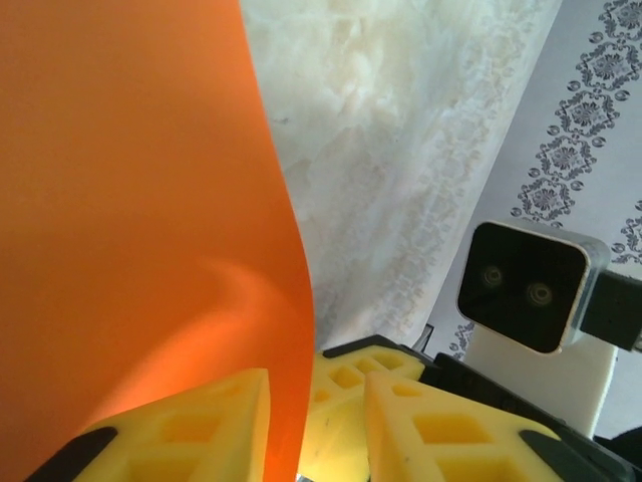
Measured from the camera, the farther of the spot at x=423, y=193 and the spot at x=223, y=177 is the spot at x=423, y=193.
Of the spot at x=449, y=194 and the spot at x=465, y=222, the camera is closer to the spot at x=449, y=194.
The spot at x=587, y=27 has a depth from the camera of 0.500 metres.
